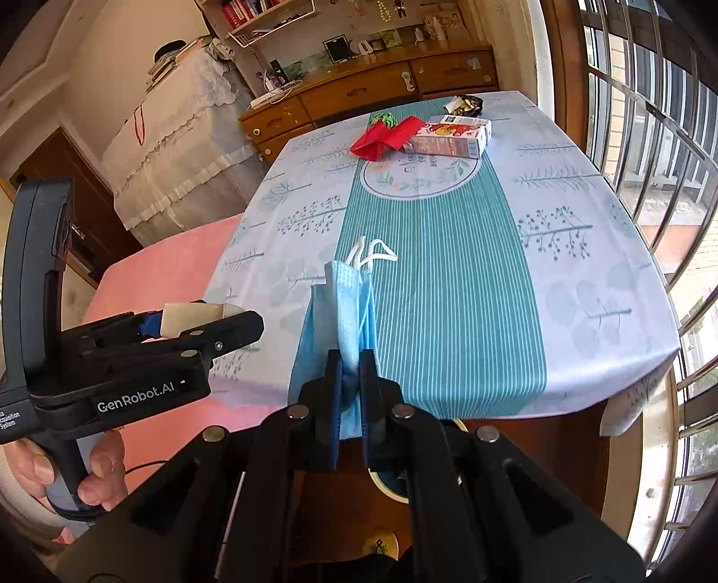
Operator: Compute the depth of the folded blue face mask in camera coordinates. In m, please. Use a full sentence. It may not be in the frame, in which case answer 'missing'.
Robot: The camera is separated from the folded blue face mask by 0.131 m.
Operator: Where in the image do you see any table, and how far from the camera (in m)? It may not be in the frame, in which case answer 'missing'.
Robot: (584, 278), 0.217 m
